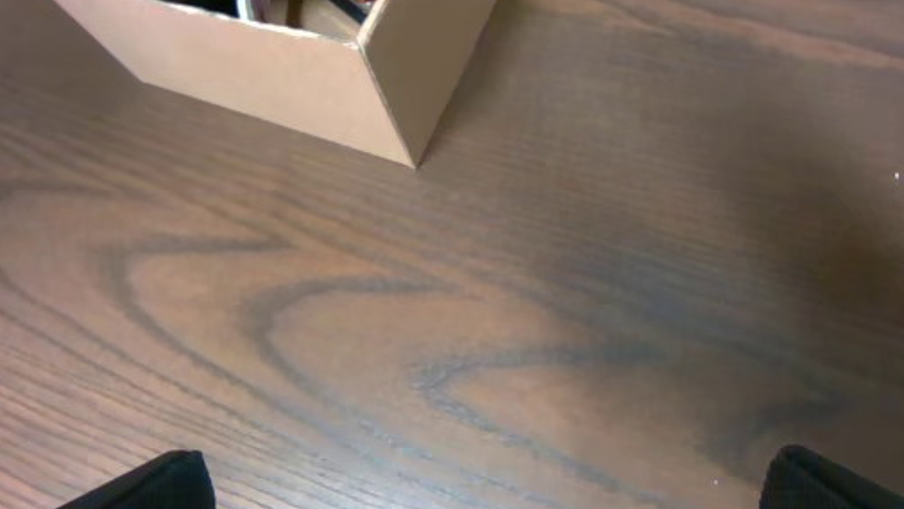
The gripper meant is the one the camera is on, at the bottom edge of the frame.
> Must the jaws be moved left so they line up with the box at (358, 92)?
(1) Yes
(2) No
(1)
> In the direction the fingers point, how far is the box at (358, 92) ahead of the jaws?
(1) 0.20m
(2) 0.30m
(1)
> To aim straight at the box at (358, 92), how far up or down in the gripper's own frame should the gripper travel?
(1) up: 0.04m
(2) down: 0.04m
(1)
